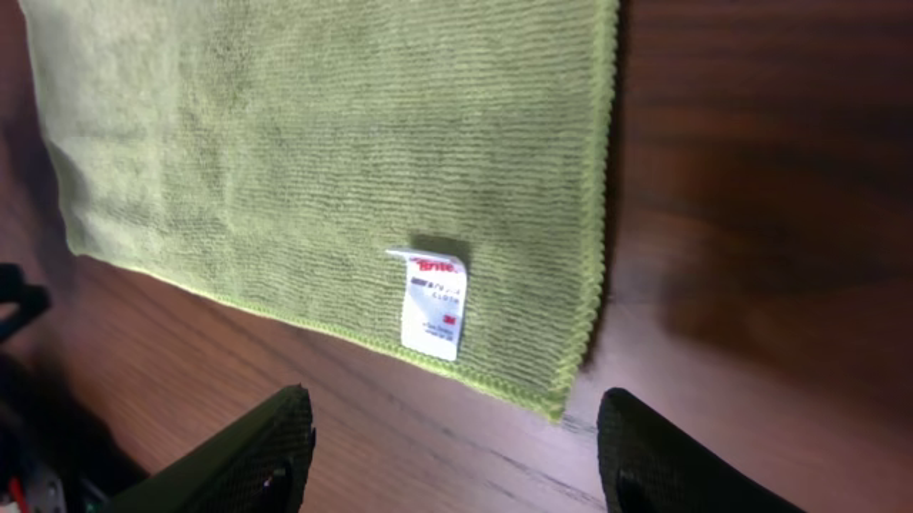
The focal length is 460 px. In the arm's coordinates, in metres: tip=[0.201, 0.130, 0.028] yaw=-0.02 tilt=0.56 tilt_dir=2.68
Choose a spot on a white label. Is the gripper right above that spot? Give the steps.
White label: at (435, 271)
Spot straight below the gripper: (518, 360)
Offset right in the image ≈ -0.028 m
Offset up in the image ≈ 0.020 m
Image right, in the arm's axes = (cos(yaw), sin(yaw)) = (cos(-0.02), sin(-0.02)) = (1.000, -0.020)
Image up, in the arm's axes = (-sin(yaw), cos(yaw)) = (0.020, 1.000)
Move = offset right × image right + offset up × image up = -0.028 × (1.000, -0.020) + 0.020 × (0.020, 1.000) = (-0.028, 0.021) m
Goal = tip + move = (0.201, 0.130) + (-0.028, 0.021) = (0.173, 0.151) m
Length of the move = √((-0.028)² + 0.021²) = 0.035 m
Lined up (within 0.02 m)? 0.035 ≥ 0.02, so no
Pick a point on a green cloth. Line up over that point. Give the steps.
Green cloth: at (287, 136)
Spot straight below the gripper: (518, 360)
Offset right in the image ≈ -0.088 m
Offset up in the image ≈ 0.061 m
Image right, in the arm's axes = (cos(yaw), sin(yaw)) = (cos(-0.02), sin(-0.02)) = (1.000, -0.020)
Image up, in the arm's axes = (-sin(yaw), cos(yaw)) = (0.020, 1.000)
Move = offset right × image right + offset up × image up = -0.088 × (1.000, -0.020) + 0.061 × (0.020, 1.000) = (-0.087, 0.063) m
Goal = tip + move = (0.201, 0.130) + (-0.087, 0.063) = (0.114, 0.193) m
Length of the move = √((-0.087)² + 0.063²) = 0.107 m
Lined up before the move (within 0.02 m)? 0.107 ≥ 0.02, so no
